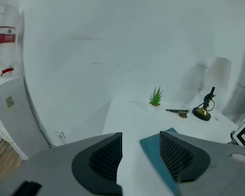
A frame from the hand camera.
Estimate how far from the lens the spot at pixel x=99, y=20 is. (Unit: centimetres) 30.8
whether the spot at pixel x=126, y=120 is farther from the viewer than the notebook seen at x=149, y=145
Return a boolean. true
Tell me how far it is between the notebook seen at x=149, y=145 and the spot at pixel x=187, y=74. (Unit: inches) 17.2
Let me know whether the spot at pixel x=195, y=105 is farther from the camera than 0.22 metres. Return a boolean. true
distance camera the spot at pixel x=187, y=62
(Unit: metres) 0.360
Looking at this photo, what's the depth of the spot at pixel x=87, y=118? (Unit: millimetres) 553
